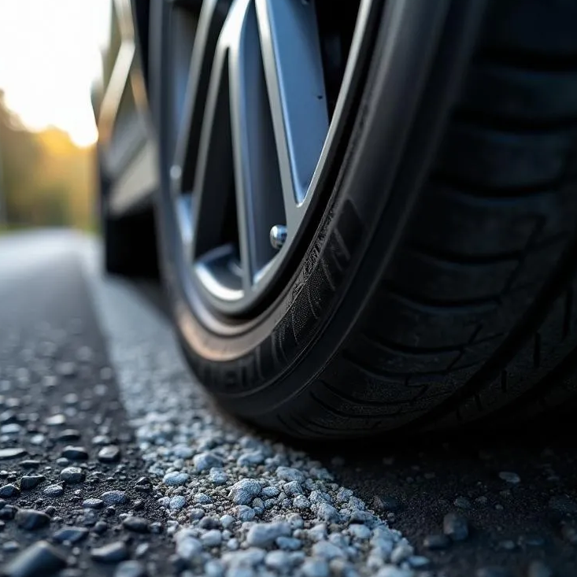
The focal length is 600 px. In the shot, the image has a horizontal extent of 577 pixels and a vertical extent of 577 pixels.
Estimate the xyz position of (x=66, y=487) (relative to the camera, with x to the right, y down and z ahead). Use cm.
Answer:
(-38, 34, 100)

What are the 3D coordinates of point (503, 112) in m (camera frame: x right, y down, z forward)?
(0.22, -0.18, 0.64)

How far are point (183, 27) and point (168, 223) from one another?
0.53 metres

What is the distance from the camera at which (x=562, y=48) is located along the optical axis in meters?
0.61

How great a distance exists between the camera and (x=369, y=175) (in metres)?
0.74

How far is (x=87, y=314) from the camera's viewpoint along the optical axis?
303 centimetres

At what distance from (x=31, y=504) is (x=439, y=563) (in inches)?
25.1

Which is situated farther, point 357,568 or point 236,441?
point 236,441

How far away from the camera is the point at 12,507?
92cm

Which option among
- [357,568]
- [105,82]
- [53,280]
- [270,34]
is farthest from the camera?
[53,280]

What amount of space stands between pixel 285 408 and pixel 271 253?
333mm

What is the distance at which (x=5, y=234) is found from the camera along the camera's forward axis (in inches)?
948

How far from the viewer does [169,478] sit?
1.04 m

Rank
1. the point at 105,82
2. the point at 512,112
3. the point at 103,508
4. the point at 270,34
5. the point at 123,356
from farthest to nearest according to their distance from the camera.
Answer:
1. the point at 105,82
2. the point at 123,356
3. the point at 270,34
4. the point at 103,508
5. the point at 512,112

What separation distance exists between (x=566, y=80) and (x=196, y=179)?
39.8 inches

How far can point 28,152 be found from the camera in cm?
3728

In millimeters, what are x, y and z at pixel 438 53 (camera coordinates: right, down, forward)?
(156, -245, 646)

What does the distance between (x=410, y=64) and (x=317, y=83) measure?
46cm

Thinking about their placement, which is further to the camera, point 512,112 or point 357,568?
point 357,568

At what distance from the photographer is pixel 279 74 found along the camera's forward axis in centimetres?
108

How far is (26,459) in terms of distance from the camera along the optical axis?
112 centimetres

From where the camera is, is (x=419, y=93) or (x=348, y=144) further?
(x=348, y=144)

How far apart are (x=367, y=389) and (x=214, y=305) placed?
0.56 metres
